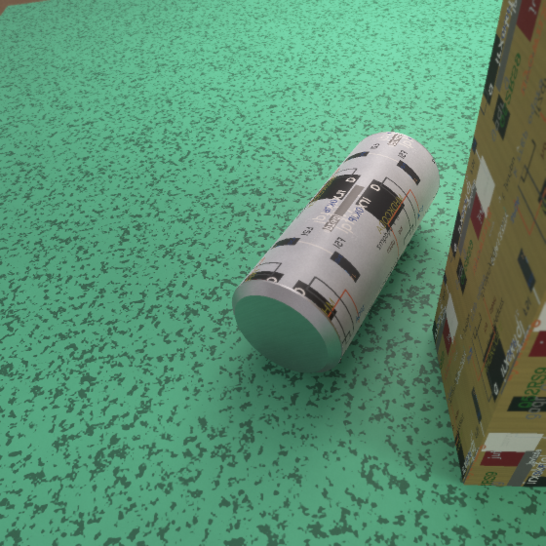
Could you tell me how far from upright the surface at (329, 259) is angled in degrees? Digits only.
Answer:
68
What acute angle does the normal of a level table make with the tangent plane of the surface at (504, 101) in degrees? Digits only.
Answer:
0
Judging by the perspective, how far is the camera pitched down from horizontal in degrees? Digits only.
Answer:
44
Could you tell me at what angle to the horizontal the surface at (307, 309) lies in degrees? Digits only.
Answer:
53
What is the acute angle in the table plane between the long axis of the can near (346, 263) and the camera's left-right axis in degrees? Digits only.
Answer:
60
